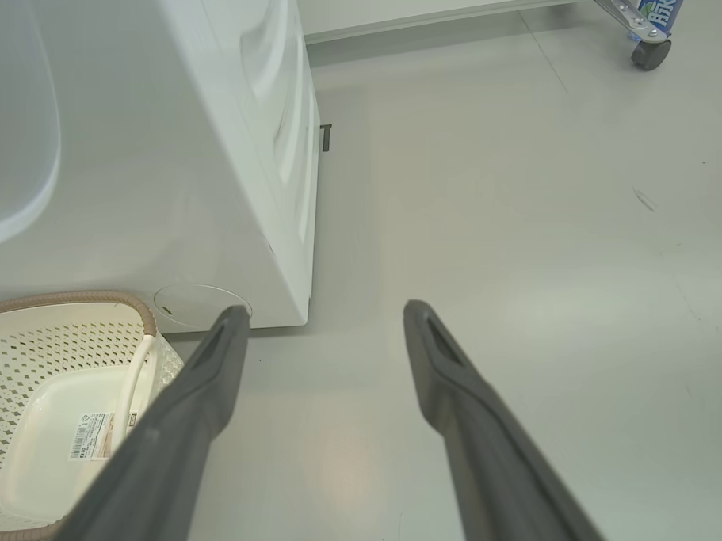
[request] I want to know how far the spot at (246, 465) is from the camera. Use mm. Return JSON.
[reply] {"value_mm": 409}
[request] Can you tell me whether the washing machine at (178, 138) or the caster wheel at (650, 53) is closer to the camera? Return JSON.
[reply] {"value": "washing machine"}
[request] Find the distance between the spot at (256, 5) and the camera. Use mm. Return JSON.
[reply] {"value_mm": 321}
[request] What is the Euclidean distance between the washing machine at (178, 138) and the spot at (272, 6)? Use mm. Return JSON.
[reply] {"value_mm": 220}
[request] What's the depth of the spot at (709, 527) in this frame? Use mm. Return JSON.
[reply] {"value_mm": 348}
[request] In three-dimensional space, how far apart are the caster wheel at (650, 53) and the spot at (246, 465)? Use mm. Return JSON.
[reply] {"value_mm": 914}
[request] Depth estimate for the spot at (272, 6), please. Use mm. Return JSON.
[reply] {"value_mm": 367}
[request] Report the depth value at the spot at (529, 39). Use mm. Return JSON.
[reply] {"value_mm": 825}
